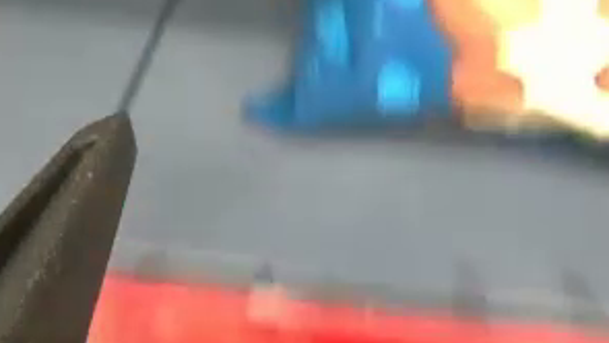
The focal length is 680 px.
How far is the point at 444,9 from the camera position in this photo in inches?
8.05

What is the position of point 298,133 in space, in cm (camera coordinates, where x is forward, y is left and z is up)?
(26.2, 0.2, 1.5)

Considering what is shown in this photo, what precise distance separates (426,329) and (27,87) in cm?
18.6

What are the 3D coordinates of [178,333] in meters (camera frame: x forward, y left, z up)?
(0.225, 0.040, -0.053)

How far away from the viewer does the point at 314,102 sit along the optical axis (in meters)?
0.243

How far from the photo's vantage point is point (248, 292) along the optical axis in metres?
0.220

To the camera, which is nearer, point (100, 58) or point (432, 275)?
point (432, 275)

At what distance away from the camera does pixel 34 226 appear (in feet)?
0.313

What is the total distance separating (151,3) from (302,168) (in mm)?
123

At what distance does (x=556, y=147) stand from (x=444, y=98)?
6.4 cm

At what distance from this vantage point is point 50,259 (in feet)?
0.296

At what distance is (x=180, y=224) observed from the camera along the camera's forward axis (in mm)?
237

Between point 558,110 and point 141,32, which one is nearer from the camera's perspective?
point 558,110

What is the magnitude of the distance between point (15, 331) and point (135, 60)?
225 mm

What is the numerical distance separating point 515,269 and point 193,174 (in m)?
0.118

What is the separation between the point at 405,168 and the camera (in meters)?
0.249

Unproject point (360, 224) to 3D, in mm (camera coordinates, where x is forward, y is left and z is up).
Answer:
(234, -20, -18)

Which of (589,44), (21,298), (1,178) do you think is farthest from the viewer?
(1,178)

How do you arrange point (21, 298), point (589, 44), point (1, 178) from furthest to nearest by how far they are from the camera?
point (1, 178) > point (589, 44) > point (21, 298)

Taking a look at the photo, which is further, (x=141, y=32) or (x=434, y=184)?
(x=141, y=32)

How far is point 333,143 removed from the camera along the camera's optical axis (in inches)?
10.17

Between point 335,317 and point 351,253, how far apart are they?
0.075 feet

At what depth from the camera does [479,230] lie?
0.756 feet
